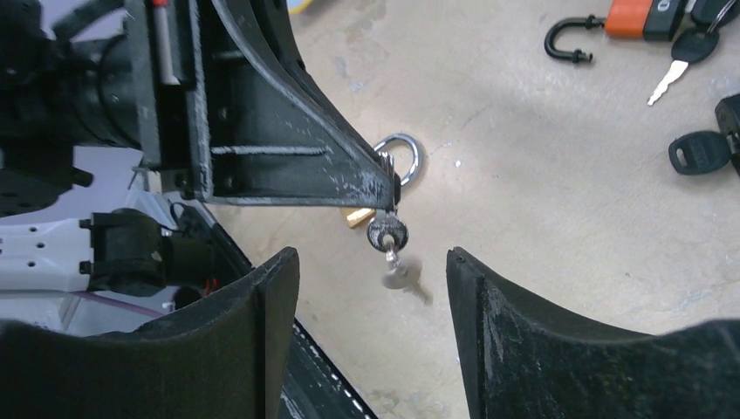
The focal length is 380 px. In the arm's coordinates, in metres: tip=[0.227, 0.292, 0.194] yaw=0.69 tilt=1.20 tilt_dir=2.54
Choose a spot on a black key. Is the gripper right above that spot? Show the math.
Black key: at (700, 153)
Where the gripper would land: (509, 276)
Offset right in the picture ~ 0.125 m
Offset up in the picture ~ 0.068 m
Picture right, in the arm's axes = (cos(yaw), sin(yaw)) = (cos(0.69), sin(0.69)) = (0.771, 0.637)
Picture up, in the arm's axes = (-sin(yaw), cos(yaw)) = (-0.637, 0.771)
Move = offset right * picture right + offset up * picture up = 0.125 * (0.771, 0.637) + 0.068 * (-0.637, 0.771) = (0.053, 0.132) m
New position = tip + move = (0.227, 0.292) + (0.053, 0.132) = (0.280, 0.424) m
Distance to move = sqrt(0.053**2 + 0.132**2) = 0.142 m
Lined up (within 0.02 m)? 0.142 >= 0.02, so no
